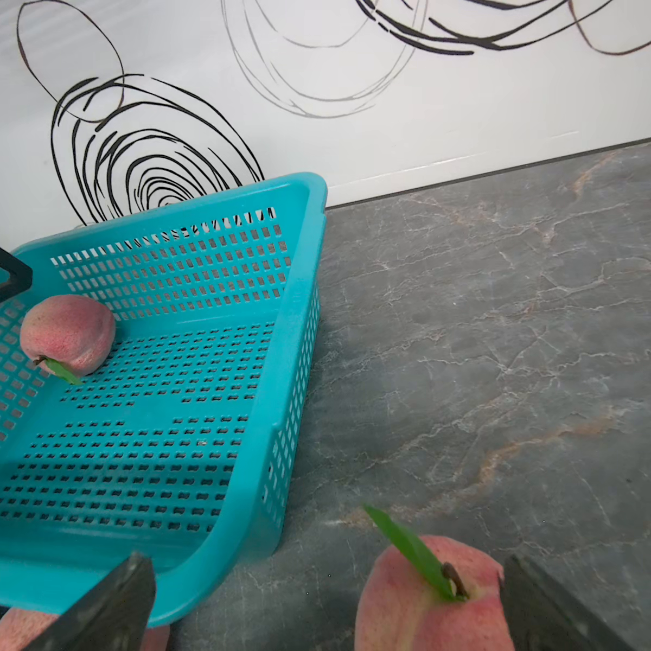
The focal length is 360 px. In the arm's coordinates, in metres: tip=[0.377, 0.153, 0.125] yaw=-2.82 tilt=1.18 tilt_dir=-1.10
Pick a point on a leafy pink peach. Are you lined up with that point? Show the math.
Leafy pink peach: pixel (432, 611)
Where the gripper would land if lowered straight down: (384, 569)
Offset right in the image ~ 0.017 m
Offset up in the image ~ -0.013 m
Image right, in the arm's axes = (cos(yaw), sin(yaw)) = (cos(-2.82), sin(-2.82)) = (-0.949, -0.316)
Image up, in the arm's axes = (-sin(yaw), cos(yaw)) = (0.316, -0.949)
Move = offset right * image right + offset up * image up = 0.017 * (-0.949, -0.316) + (-0.013) * (0.316, -0.949) = (-0.020, 0.007) m
New position = tip + move = (0.377, 0.153) + (-0.020, 0.007) = (0.357, 0.160) m
Distance to move = sqrt((-0.020)**2 + 0.007**2) = 0.021 m
Lined up (within 0.02 m)? 0.021 >= 0.02, so no
